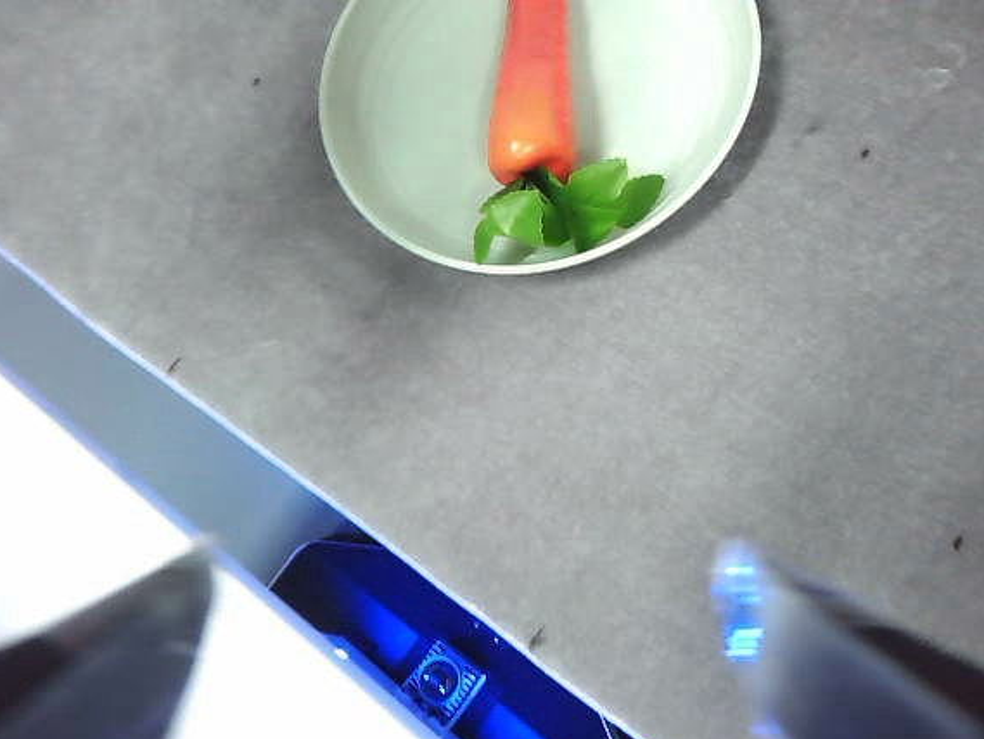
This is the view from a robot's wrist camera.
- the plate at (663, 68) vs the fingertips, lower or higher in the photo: higher
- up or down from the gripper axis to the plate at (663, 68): up
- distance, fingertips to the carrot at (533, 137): 24.4 centimeters
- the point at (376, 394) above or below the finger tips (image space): above
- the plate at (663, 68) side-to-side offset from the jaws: 8.8 centimeters to the right
